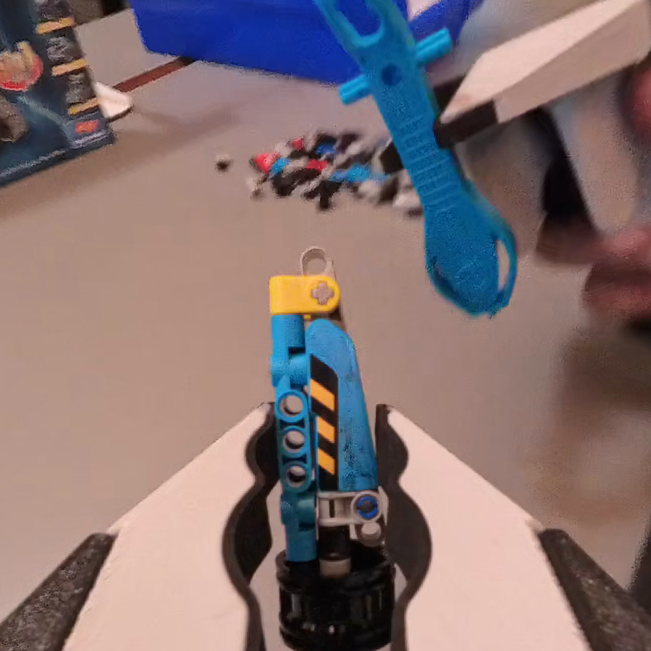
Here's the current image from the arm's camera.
**Question:** What distance separates the grey table at (19,376) from the camera (meters)? A rough figure will do.
**Answer:** 0.29 m

**Question:** Depth check: is the surface at (607,504) in front of the surface at (502,297) from the camera's point of view? True or false?
**Answer:** False

**Question:** In this picture, how far from the camera is the surface at (10,594) (meters)? A rough figure will do.
**Answer:** 0.19 m

**Question:** Which is at a greater distance from the camera, the surface at (345,404) or the surface at (468,584)?
**Answer:** The surface at (345,404)

**Question:** Of the surface at (439,514) and the surface at (619,445), which is a longer way from the camera?
**Answer:** The surface at (619,445)

**Question:** What's the distance between the grey table at (19,376) and the surface at (607,504) (meters)? A rough figure will do.
**Answer:** 0.27 m

**Question:** Please compute the straight-line distance between the surface at (10,594) and the surface at (468,584). In meters, please. A rough figure will do.
**Answer:** 0.19 m

**Question:** Measure the surface at (619,445) to the surface at (345,404), straight line. In meters, please. A rough figure will do.
**Answer:** 0.18 m

